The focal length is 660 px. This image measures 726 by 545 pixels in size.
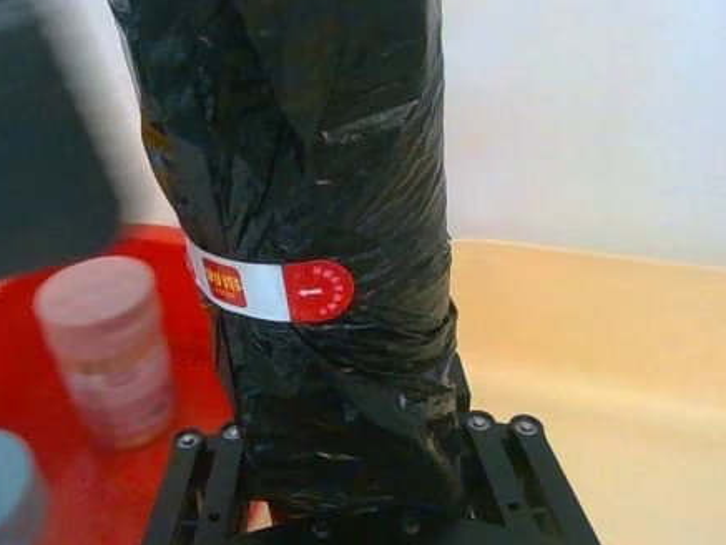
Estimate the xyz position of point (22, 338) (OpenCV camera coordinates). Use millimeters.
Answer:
(-172, 33, 323)

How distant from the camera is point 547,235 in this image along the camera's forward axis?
400 millimetres

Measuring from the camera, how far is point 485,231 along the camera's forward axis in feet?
1.345

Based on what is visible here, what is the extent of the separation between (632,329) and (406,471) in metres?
0.239

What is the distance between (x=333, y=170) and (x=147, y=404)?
0.247 meters

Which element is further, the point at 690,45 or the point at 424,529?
the point at 690,45

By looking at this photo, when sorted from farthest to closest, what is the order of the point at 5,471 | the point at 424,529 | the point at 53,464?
the point at 53,464, the point at 5,471, the point at 424,529

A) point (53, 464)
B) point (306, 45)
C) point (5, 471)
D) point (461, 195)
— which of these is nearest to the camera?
point (306, 45)

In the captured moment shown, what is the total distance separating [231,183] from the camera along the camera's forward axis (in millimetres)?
85

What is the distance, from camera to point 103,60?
40.7 centimetres

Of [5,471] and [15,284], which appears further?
[15,284]

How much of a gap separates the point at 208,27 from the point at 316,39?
0.013 meters

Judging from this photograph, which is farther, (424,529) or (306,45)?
(424,529)

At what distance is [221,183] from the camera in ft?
0.279

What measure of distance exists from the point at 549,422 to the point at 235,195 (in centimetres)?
27.8

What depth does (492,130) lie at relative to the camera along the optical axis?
37.1cm

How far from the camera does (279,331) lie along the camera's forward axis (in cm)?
10.1

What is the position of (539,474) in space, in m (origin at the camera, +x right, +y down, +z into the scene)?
(0.037, 0.042, 0.140)

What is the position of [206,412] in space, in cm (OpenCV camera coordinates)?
(-7.9, 7.1, 33.0)

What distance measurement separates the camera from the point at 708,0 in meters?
0.307

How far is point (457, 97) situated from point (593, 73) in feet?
0.235

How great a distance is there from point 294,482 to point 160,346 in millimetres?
191

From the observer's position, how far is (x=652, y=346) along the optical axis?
0.325 m
